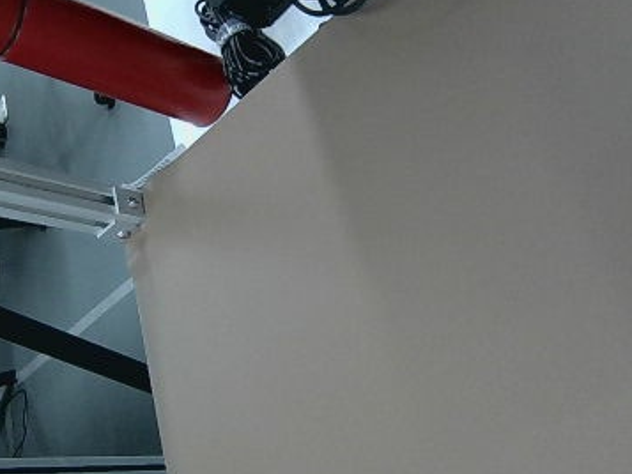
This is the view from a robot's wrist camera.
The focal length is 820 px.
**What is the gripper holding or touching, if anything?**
No gripper is visible in view

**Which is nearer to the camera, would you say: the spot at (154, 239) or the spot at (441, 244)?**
the spot at (441, 244)

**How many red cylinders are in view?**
One

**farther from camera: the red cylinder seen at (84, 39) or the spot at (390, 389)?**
the red cylinder seen at (84, 39)

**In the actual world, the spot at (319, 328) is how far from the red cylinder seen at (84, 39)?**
roughly 28.7 cm

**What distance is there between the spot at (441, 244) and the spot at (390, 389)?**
roughly 9.3 cm

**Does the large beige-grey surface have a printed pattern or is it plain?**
It is plain, with no printed pattern, only some soft shading.

